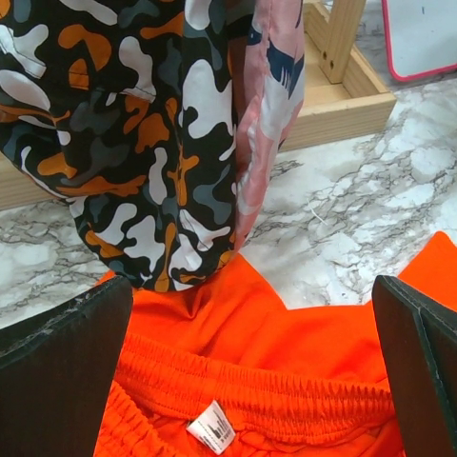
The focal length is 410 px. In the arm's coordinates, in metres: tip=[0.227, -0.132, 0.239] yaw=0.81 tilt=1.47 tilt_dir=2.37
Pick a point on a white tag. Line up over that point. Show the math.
White tag: pixel (209, 428)
Going straight down, the gripper lands at: (230, 403)
Error right in the image ≈ -0.015 m
Error up in the image ≈ -0.016 m
Image right, in the arm's axes = (cos(yaw), sin(yaw)) = (cos(0.81), sin(0.81)) = (0.689, 0.724)
Image up, in the arm's axes = (-sin(yaw), cos(yaw)) = (-0.724, 0.689)
Move = error right × image right + error up × image up = -0.015 × (0.689, 0.724) + (-0.016) × (-0.724, 0.689) = (0.001, -0.022) m
New position = tip + move = (0.227, -0.132) + (0.001, -0.022) = (0.228, -0.154) m
Distance to move = √(0.001² + (-0.022)²) = 0.022 m
Already lined up (within 0.02 m)? 0.022 ≥ 0.02, so no
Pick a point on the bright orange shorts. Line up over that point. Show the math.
Bright orange shorts: pixel (283, 371)
Going straight down, the gripper lands at: (230, 403)
Error right in the image ≈ 0.040 m
Error up in the image ≈ 0.025 m
Image right, in the arm's axes = (cos(yaw), sin(yaw)) = (cos(0.81), sin(0.81)) = (0.689, 0.724)
Image up, in the arm's axes = (-sin(yaw), cos(yaw)) = (-0.724, 0.689)
Move = error right × image right + error up × image up = 0.040 × (0.689, 0.724) + 0.025 × (-0.724, 0.689) = (0.009, 0.046) m
New position = tip + move = (0.227, -0.132) + (0.009, 0.046) = (0.236, -0.086) m
Distance to move = √(0.009² + 0.046²) = 0.047 m
Already lined up (within 0.02 m)? 0.047 ≥ 0.02, so no
